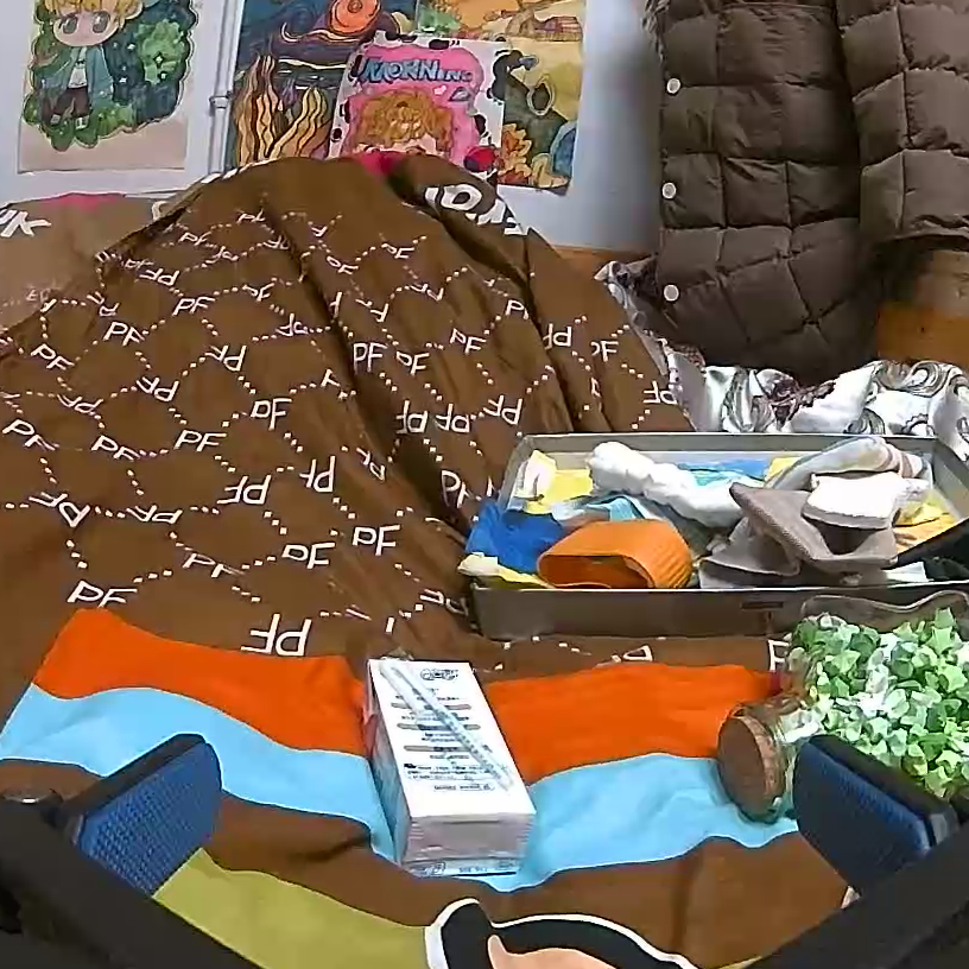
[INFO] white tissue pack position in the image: (448, 760)
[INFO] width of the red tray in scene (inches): Not in the image
